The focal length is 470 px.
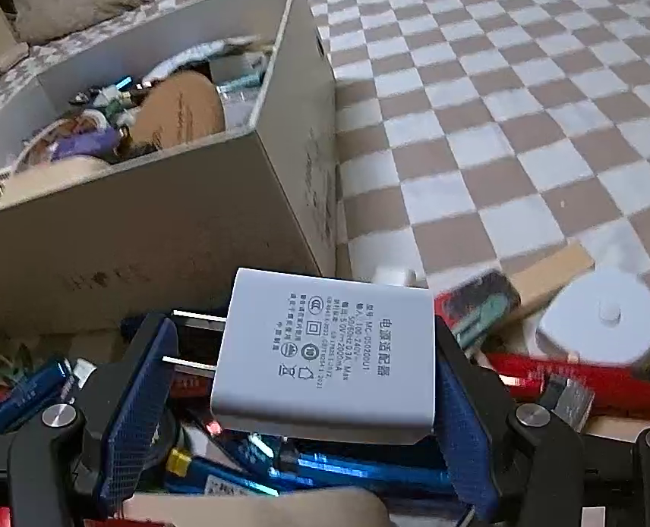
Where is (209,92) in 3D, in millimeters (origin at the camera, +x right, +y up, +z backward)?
(-55, 82, -211)

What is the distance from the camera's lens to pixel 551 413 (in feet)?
0.26

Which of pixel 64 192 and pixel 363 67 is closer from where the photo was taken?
pixel 64 192

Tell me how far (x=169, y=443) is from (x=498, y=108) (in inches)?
11.98

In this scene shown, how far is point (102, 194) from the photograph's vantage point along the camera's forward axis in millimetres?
193

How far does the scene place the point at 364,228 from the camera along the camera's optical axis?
0.28 metres

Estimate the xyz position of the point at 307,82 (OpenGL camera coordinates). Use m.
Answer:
(-0.010, 0.113, -0.278)

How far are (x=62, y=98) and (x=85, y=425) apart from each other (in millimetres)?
471

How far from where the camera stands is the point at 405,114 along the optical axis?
34.2 centimetres

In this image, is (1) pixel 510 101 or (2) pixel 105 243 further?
(1) pixel 510 101

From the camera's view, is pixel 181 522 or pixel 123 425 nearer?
pixel 123 425

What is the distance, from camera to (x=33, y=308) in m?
0.27

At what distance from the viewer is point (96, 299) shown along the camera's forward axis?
0.26 m

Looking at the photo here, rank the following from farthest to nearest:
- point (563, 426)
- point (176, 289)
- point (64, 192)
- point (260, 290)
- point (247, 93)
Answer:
point (247, 93) > point (176, 289) > point (64, 192) > point (260, 290) > point (563, 426)

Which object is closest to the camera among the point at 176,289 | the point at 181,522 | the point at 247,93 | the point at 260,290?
the point at 260,290

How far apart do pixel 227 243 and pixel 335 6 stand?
1.497ft

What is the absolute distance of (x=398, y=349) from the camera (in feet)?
0.33

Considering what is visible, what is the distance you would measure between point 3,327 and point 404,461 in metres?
0.31

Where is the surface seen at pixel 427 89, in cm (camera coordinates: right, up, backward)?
(8.6, 14.1, -35.8)

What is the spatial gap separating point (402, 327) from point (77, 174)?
179mm

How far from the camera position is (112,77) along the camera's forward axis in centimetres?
41.0

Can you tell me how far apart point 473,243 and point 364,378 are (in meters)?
0.17

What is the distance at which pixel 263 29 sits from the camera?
378 mm
